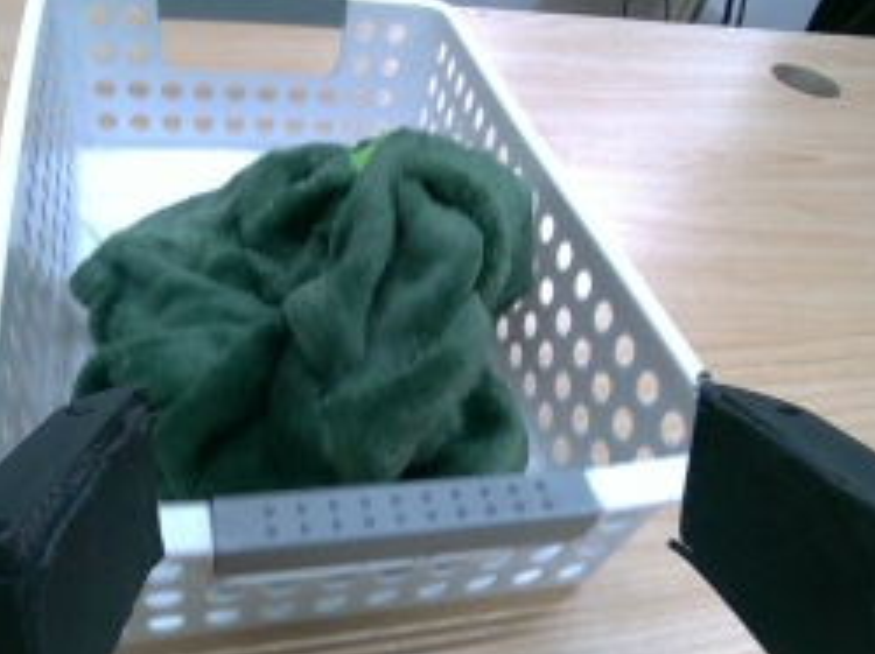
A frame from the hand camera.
- the grey handle near column 334, row 526 length estimate (centimetres): 7.9
- depth at the grey handle near column 334, row 526 (centimetres): 14.7
- the grey handle near column 334, row 526 real width (centimetres): 1.4
